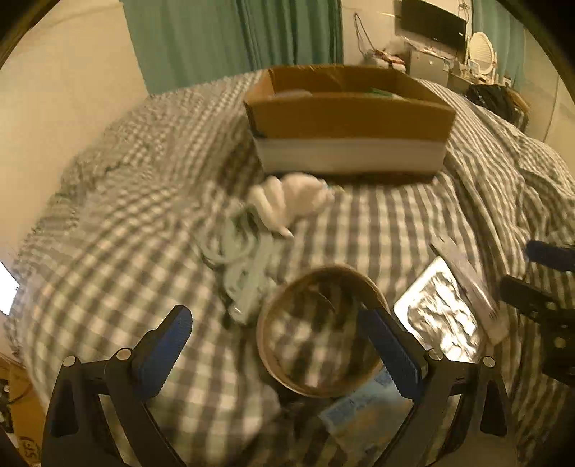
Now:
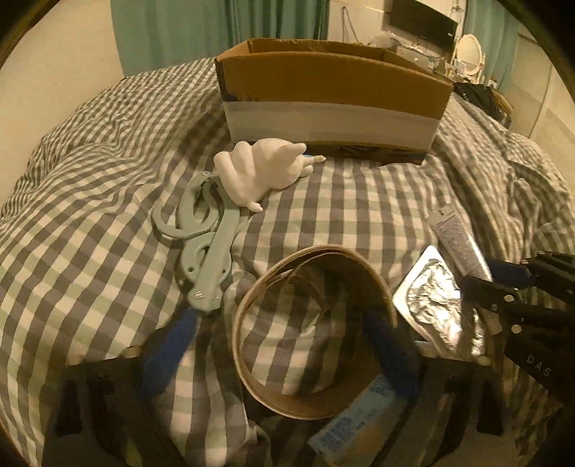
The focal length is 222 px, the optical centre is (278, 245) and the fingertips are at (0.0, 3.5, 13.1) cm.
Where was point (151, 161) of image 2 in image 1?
[190, 187]
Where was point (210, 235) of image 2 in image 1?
[248, 261]
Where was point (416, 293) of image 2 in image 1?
[417, 304]
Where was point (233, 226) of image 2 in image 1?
[267, 250]
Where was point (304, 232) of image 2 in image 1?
[326, 254]
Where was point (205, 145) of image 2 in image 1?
[238, 173]
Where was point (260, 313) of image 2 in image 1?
[290, 320]
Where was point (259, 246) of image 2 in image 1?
[290, 267]
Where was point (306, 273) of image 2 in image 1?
[326, 288]
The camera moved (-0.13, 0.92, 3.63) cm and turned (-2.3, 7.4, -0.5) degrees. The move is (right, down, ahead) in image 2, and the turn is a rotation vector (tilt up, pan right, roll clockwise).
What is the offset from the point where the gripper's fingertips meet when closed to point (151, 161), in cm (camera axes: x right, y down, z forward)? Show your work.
In image 1: (190, 187)
Lens distortion: too large to triangulate
Depth: about 21.0 cm
Right of the camera: about -14.6 cm
Down from the camera: about -9.7 cm
Offset = (right, down, depth) - fingertips = (-14.6, -9.7, 21.0) - (0.0, 3.5, 13.1) = (-14.6, -13.2, 7.9) cm
Between the fingers? no
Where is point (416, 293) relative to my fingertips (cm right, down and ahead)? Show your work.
In image 1: (417, 304)
Lens distortion: too large to triangulate
Depth: about 11.3 cm
Right of the camera: about 8.3 cm
Down from the camera: about 2.9 cm
Offset = (right, down, depth) - fingertips = (8.3, 2.9, 11.3) - (0.0, 3.5, 13.1) = (8.3, -0.6, -1.8) cm
Between the fingers? no
